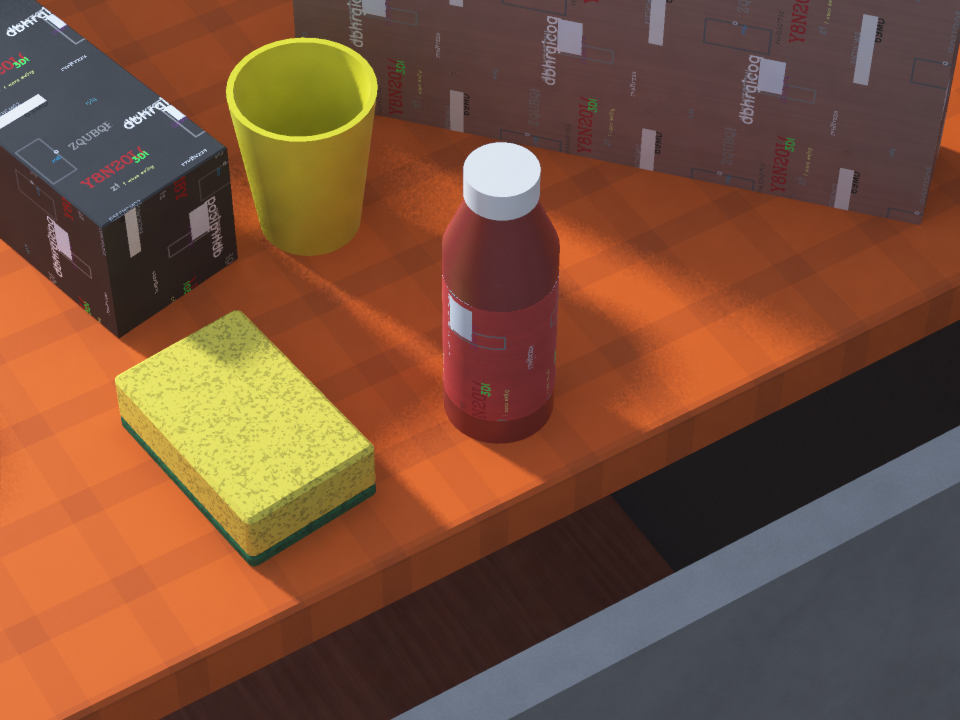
Prompt: Let me know the depth of the sponge @ (246,437).
Response: Approx. 106.0 cm.

Prompt: How far is the cup @ (306,170) from me, looking through this camera?
Response: Approx. 111.9 cm.

Prompt: what depth is the spot at pixel (193,158) at
Response: Approx. 111.0 cm.

